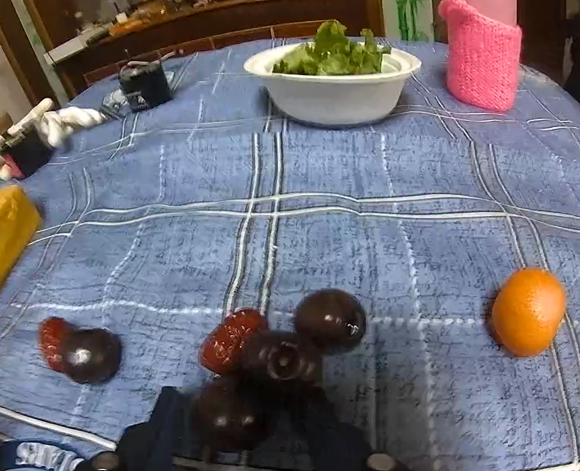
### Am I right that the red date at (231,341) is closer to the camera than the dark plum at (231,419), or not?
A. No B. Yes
A

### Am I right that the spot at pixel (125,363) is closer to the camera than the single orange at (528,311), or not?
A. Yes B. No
B

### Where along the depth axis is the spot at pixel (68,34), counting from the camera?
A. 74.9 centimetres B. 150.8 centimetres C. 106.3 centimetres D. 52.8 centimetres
C

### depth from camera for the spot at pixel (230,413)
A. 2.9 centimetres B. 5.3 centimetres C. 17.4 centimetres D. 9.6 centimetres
D

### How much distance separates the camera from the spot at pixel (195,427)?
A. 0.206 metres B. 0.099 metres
B

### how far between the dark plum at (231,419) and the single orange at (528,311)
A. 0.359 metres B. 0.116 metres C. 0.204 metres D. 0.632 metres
B

